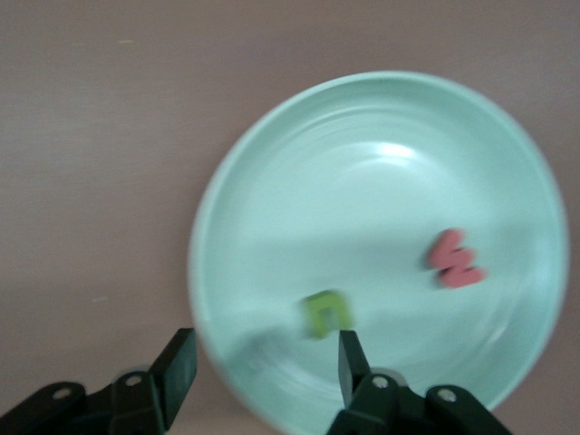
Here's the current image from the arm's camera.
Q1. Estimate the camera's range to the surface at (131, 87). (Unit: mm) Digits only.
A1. 186

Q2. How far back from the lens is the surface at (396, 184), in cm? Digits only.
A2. 19.6

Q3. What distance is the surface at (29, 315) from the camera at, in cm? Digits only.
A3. 19.0

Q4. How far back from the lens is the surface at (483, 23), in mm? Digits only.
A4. 202

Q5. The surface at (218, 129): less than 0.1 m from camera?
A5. no

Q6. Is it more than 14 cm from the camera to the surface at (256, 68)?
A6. yes

